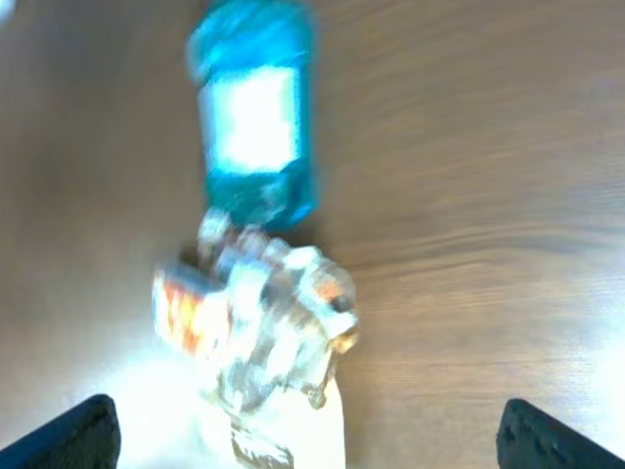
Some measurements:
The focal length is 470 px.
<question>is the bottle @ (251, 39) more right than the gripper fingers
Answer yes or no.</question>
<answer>no</answer>
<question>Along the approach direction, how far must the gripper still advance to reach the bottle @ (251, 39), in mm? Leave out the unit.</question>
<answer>242</answer>
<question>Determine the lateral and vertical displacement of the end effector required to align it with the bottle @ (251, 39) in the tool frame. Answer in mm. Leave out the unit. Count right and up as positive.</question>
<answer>[-36, 71]</answer>
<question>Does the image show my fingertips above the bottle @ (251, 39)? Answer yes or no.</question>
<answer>no</answer>
